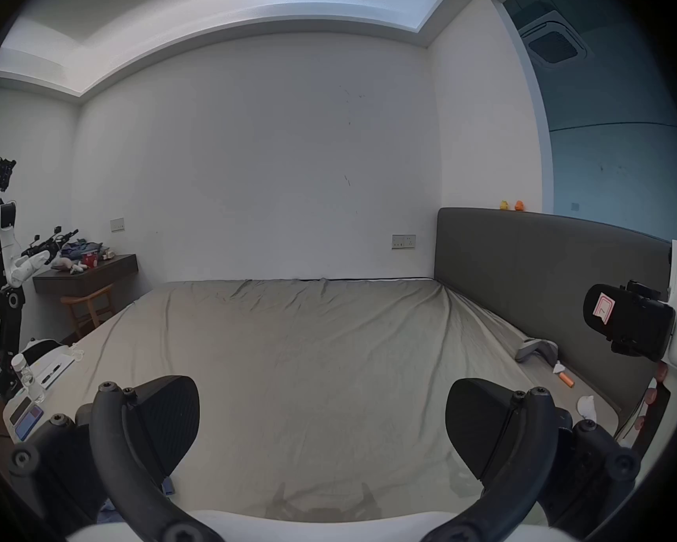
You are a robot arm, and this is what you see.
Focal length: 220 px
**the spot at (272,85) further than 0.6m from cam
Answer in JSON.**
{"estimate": true}

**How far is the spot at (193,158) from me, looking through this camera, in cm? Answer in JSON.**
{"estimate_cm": 114.1}

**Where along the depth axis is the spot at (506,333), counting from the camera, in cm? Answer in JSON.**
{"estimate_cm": 75.3}

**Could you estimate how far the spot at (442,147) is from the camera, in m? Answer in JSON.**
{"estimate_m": 1.313}

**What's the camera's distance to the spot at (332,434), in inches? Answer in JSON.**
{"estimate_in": 16.2}

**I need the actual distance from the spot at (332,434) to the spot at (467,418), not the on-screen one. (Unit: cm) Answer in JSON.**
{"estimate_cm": 46.6}

